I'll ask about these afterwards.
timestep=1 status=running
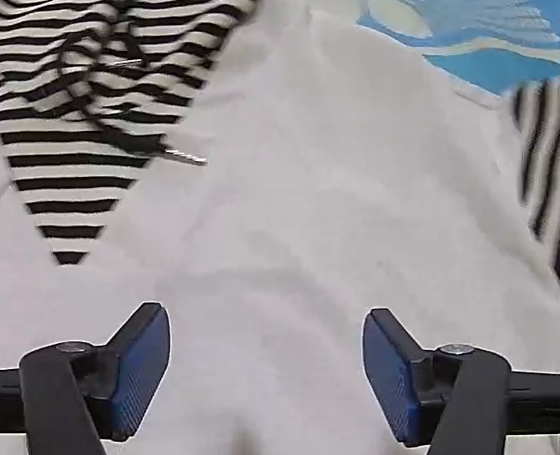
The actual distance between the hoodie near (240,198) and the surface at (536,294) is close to 15.8 cm.
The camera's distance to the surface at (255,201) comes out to 32.1 cm.
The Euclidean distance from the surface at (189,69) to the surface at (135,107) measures 4.3 cm.
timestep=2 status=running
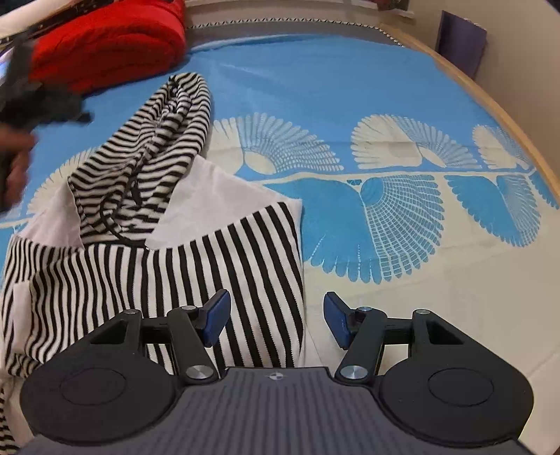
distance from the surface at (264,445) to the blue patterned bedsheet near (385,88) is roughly 65.6 cm
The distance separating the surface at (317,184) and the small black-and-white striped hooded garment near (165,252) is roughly 21.1 cm.
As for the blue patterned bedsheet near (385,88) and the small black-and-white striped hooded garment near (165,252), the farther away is the blue patterned bedsheet.
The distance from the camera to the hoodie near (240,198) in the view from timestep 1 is 32.2 cm.
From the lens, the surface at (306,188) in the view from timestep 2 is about 33.7 cm away.
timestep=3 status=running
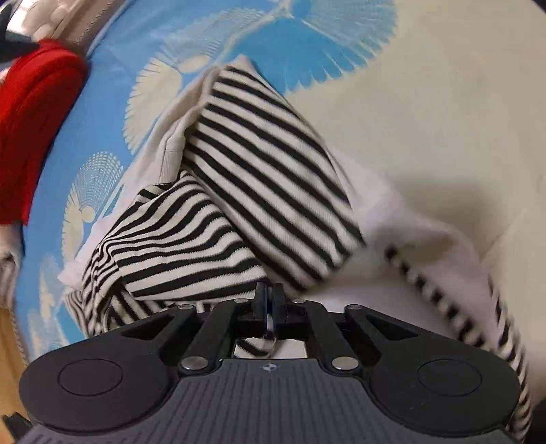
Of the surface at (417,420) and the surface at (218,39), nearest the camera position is the surface at (417,420).
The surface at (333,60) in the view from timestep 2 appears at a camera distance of 57.5 cm.
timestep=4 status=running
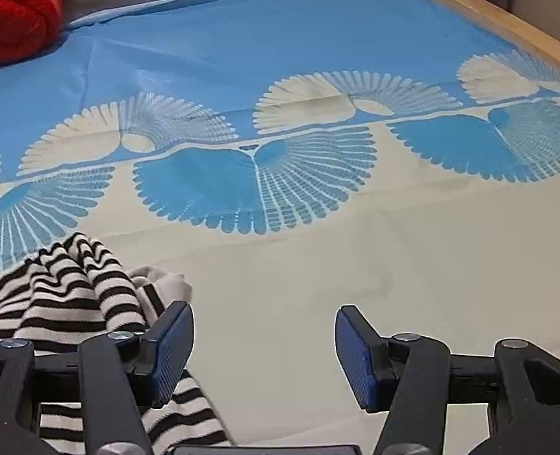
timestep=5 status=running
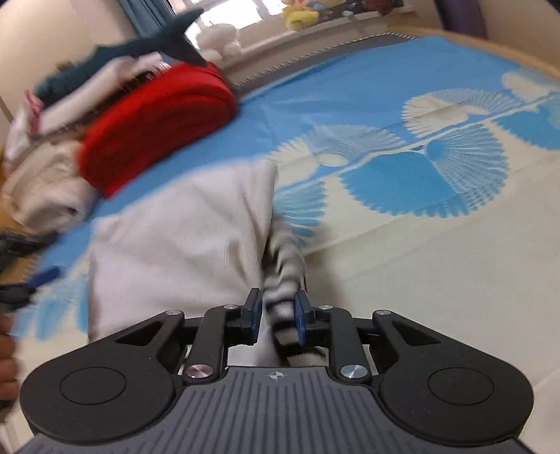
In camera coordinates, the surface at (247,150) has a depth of 54.9 cm.
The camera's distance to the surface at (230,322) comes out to 9.2 cm.
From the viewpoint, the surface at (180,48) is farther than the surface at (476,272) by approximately 50.7 cm.
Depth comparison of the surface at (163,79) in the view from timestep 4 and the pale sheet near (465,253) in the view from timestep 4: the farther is the surface at (163,79) in the view from timestep 4.
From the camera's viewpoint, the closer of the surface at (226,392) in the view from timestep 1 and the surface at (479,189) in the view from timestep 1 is the surface at (226,392) in the view from timestep 1.
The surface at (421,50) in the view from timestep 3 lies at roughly 16.8 cm from the camera.
